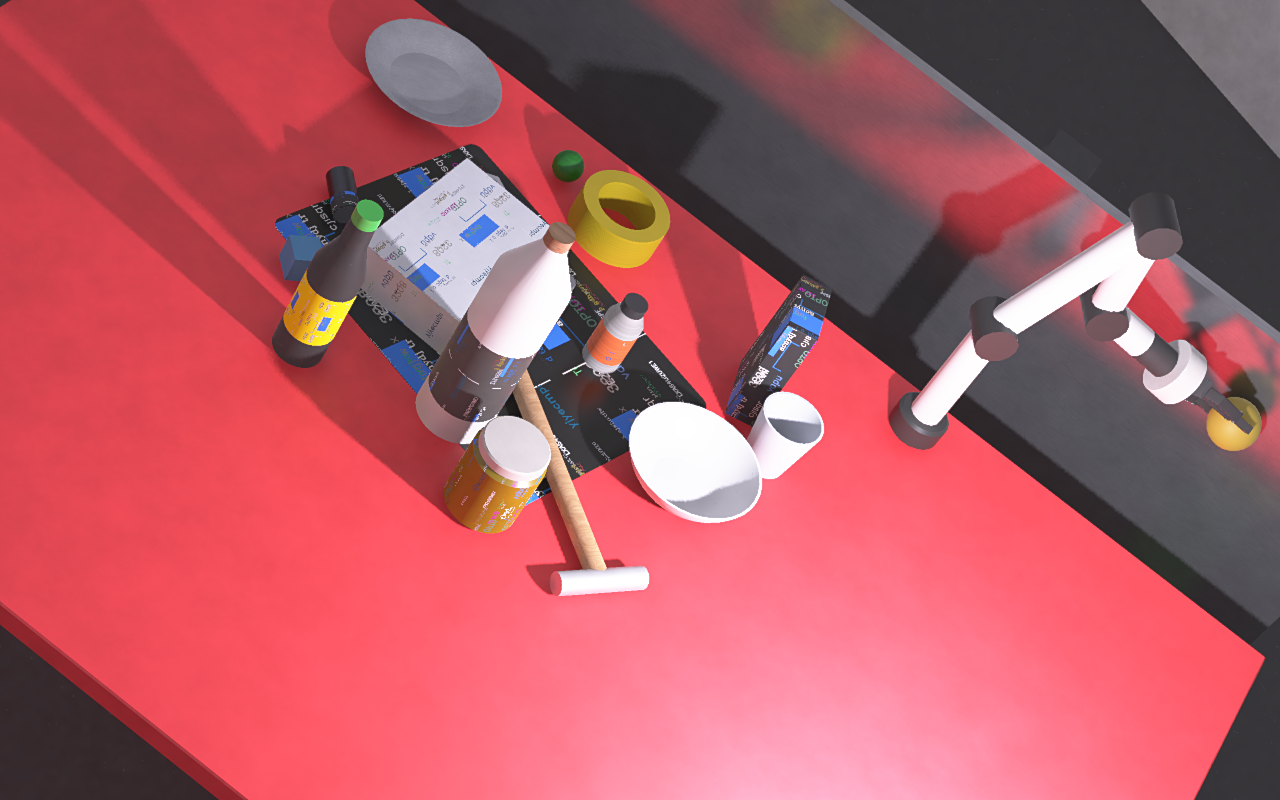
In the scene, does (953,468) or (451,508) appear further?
(953,468)

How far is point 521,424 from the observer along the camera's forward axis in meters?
2.940

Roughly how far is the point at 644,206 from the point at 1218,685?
907mm

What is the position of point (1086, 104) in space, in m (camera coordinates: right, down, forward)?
(0.883, -0.585, 5.433)

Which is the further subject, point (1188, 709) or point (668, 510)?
point (1188, 709)

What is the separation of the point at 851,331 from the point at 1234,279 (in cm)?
186.0

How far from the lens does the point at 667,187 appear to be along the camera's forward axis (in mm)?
3656

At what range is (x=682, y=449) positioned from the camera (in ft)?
10.404

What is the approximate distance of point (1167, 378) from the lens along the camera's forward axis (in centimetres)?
331.6

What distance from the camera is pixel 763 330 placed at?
3.270 meters

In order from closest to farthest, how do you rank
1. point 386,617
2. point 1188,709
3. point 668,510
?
point 386,617
point 668,510
point 1188,709

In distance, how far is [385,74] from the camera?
11.000 ft

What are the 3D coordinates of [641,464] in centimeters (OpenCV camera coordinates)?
(0.2, 7.3, 312.4)

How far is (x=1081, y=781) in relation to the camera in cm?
312.5

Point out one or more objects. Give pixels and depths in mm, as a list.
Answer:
- jar [497,474]: 2902 mm
- bottle [497,337]: 2911 mm

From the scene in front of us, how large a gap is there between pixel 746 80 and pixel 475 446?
2.648 feet

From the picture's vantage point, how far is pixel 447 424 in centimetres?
301.5

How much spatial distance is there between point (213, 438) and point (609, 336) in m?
0.505
